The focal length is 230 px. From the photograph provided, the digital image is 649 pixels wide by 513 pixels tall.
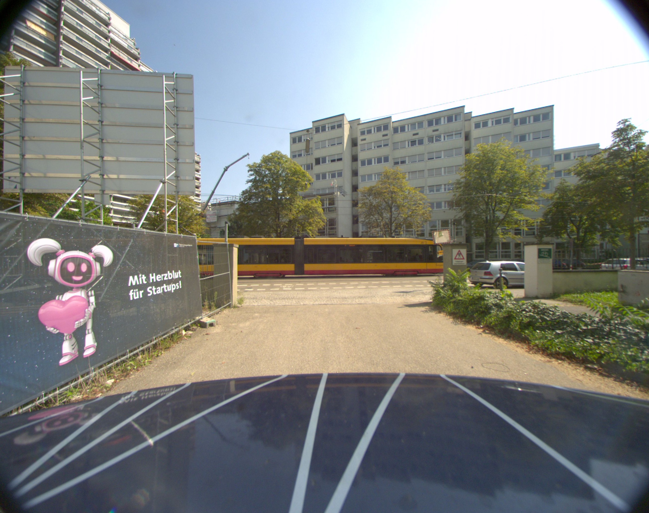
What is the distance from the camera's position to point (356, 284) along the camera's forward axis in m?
14.3

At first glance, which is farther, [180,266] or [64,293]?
[180,266]

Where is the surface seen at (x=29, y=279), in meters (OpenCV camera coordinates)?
(-2.88, 0.20, 2.22)

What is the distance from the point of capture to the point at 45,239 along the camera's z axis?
2.38 metres

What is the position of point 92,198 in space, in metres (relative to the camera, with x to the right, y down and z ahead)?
(-6.48, -1.67, 6.31)

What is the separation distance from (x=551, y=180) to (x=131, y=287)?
52308 mm

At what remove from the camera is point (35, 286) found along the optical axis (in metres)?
2.26

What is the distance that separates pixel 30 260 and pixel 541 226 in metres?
45.8

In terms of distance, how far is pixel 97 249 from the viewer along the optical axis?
2914 millimetres

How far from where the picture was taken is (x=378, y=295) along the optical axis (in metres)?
10.3

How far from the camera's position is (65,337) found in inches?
98.2

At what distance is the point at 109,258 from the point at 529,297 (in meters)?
11.1

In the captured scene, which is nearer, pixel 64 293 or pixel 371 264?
pixel 64 293

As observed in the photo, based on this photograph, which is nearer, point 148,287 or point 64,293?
point 64,293

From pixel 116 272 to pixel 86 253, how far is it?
1.48 ft

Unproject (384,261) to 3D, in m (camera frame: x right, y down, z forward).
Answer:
(4.92, 0.22, 19.18)

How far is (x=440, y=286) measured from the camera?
23.8 ft

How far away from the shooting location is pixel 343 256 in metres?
19.0

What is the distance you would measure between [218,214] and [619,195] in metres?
46.4

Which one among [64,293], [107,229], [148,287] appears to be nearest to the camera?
[64,293]

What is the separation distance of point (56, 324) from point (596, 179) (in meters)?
22.6

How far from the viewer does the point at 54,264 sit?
2.44m

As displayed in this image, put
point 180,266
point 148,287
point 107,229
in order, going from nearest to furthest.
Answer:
1. point 148,287
2. point 180,266
3. point 107,229
